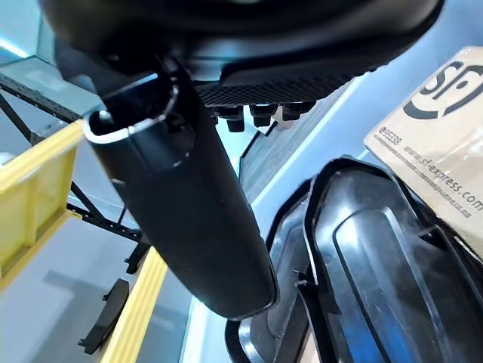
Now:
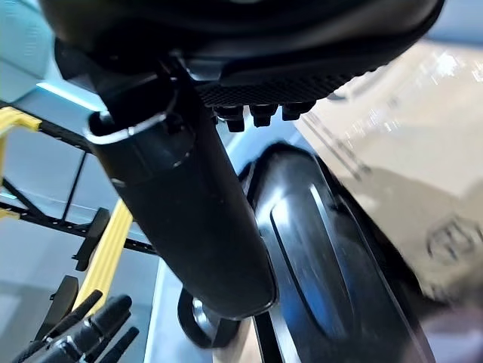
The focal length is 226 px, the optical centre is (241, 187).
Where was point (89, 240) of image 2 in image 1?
[140, 246]
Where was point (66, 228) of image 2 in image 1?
[120, 232]
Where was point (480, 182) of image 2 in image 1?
out of view
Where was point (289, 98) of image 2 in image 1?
on the gripper
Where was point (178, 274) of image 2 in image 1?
on the gripper
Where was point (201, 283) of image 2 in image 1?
on the gripper
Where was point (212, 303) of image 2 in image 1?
on the gripper
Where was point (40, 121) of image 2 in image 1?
hidden
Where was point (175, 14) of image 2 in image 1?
on the gripper
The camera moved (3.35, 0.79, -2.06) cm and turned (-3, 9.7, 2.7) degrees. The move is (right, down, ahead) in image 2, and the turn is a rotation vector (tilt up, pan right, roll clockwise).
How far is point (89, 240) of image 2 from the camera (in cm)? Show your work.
Match in image 1: (140, 246)
Lens distortion: small
Corrected for the turn = (140, 246) rotated by (3, -9.7, -2.7) degrees = (95, 245)
Shift in x = 95 − 89 = 6 px, too small to triangulate
Depth by eye ≈ 79.8 cm
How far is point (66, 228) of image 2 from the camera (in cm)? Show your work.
Match in image 1: (120, 232)
Lens distortion: small
Corrected for the turn = (120, 232) rotated by (3, -9.7, -2.7) degrees = (69, 231)
Shift in x = 69 − 66 = 3 px, too small to triangulate
Depth by eye ≈ 96.7 cm
